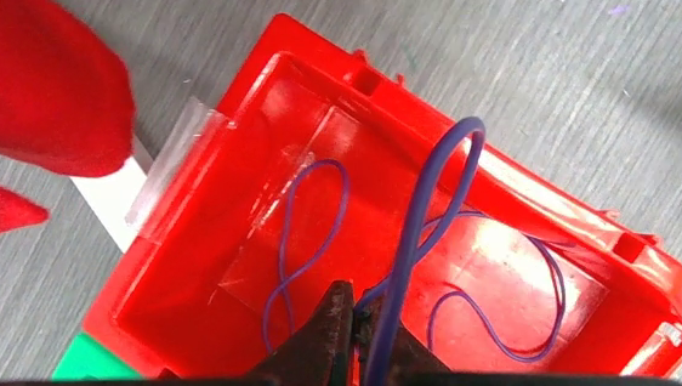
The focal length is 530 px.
I need to know which of the point at (4, 85) and the point at (465, 83) is farther from the camera.
point at (465, 83)

Find the distance between the point at (504, 197) and the camera. (Unit: millimetres) Number only.
152

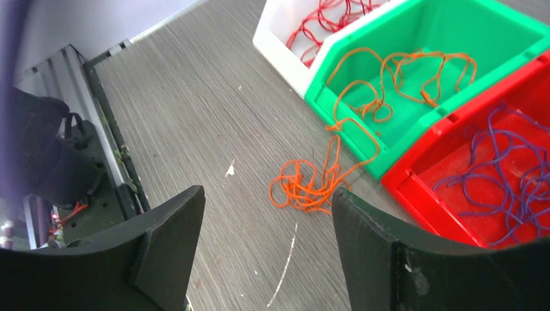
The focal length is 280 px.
I need to know which of the point at (342, 24) and the point at (456, 44) is farther from the camera.
point at (342, 24)

Find the distance between the point at (260, 203) and the camera. (Unit: millimetres) Number only.
294

